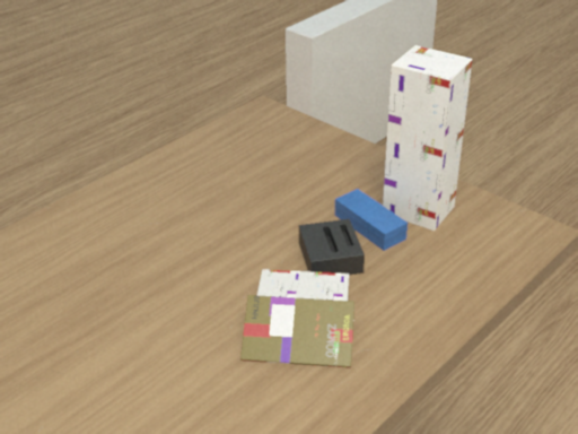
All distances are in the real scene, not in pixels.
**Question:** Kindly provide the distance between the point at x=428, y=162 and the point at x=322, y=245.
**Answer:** ~16.1cm.

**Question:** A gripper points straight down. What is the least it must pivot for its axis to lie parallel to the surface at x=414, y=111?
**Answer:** ~0°.

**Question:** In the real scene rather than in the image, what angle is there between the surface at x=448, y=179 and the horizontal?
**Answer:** ~90°.

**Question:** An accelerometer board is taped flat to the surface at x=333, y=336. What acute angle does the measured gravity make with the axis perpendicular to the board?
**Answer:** ~28°.

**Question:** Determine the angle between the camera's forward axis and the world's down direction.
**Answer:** ~54°.

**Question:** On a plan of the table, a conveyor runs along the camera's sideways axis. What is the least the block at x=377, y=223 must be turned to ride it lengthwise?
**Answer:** ~53°.

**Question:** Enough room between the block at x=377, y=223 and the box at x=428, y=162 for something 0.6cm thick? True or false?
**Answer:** True.

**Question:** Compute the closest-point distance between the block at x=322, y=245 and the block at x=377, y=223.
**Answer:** ~1.4cm.

